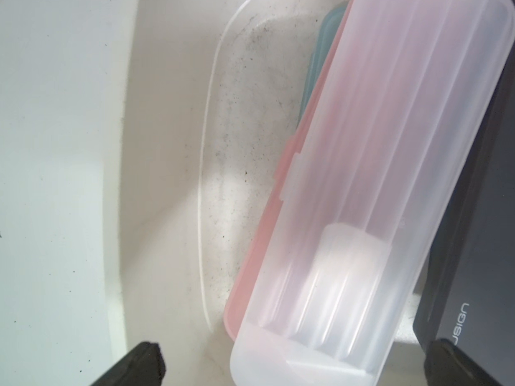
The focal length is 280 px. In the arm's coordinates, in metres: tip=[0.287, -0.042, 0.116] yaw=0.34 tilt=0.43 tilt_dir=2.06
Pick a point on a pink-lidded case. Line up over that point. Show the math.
Pink-lidded case: pixel (368, 190)
Spot straight below the gripper: (302, 298)
Offset right in the image ≈ 0.033 m
Offset up in the image ≈ 0.050 m
Image right, in the arm's axes = (cos(yaw), sin(yaw)) = (cos(0.34), sin(0.34)) = (0.943, 0.333)
Image up, in the arm's axes = (-sin(yaw), cos(yaw)) = (-0.333, 0.943)
Move = offset right · image right + offset up · image up = 0.033 · (0.943, 0.333) + 0.050 · (-0.333, 0.943) = (0.014, 0.058) m
Target = tip + move = (0.287, -0.042) + (0.014, 0.058) = (0.301, 0.016) m
Distance to move = √(0.014² + 0.058²) = 0.060 m
Lined up to begin with (within 0.02 m)? 0.060 ≥ 0.02, so no
